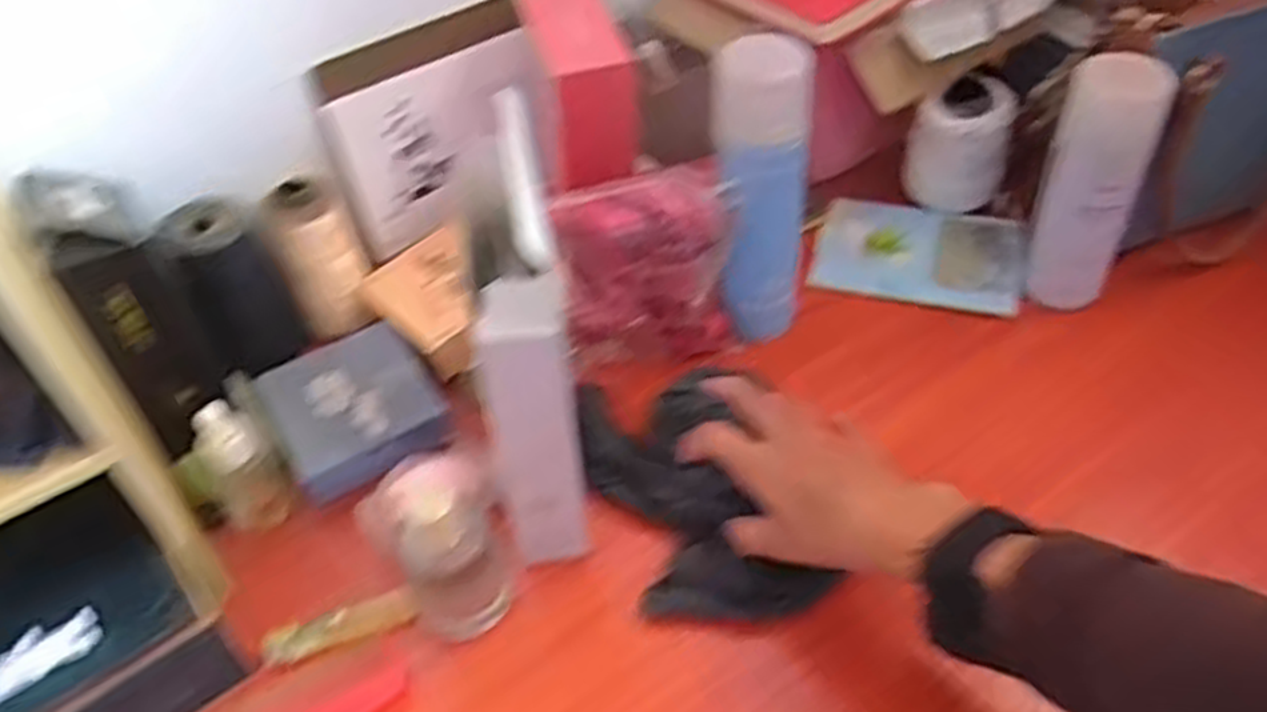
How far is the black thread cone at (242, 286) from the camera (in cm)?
63.3
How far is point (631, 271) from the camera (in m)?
0.58
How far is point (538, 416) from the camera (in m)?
0.47
